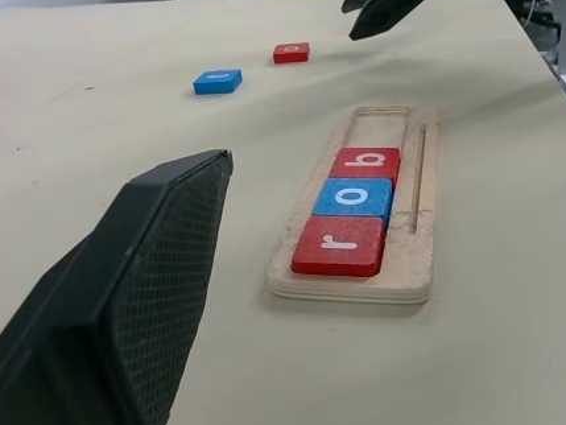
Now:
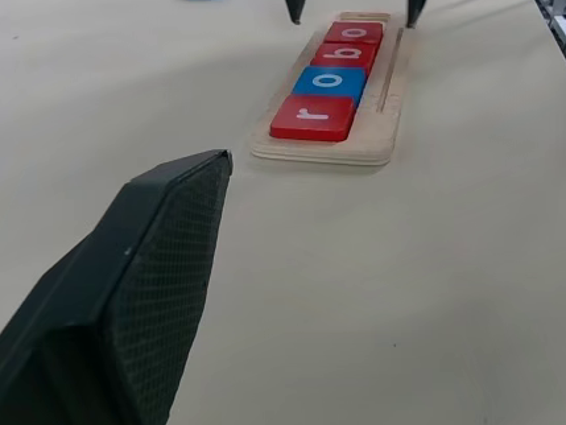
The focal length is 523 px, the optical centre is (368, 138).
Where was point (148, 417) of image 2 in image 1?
on the gripper
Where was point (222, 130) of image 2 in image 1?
[235, 260]
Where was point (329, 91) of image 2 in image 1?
[354, 210]
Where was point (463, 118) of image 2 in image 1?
[506, 233]
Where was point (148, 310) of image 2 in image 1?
on the gripper
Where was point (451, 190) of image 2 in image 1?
[508, 336]
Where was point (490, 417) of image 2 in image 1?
out of view
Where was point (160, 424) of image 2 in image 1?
on the gripper
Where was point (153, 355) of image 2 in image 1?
on the gripper
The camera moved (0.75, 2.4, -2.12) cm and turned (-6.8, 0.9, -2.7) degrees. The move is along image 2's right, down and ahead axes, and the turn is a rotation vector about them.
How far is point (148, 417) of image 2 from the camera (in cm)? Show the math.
In image 1: it moves with the camera, so can't triangulate
Depth ≈ 6.5 cm
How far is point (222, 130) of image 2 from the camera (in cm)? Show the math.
In image 1: (235, 260)
Lens distortion: small
With the camera's turn undone = (235, 260) rotated by (6.8, -0.9, 2.7) degrees = (225, 190)
Disparity in y = 190 − 130 = 60 px
Pixels from centre = 190 − 138 = 52 px
Depth = (focal length × move down − pixels from centre × move ahead) ÷ disparity = (523 × 2.4 − 52 × (-2.12)) ÷ 60 = (1255.2 − (-110.24)) ÷ 60 = 1365.44 ÷ 60 = 22.8 cm
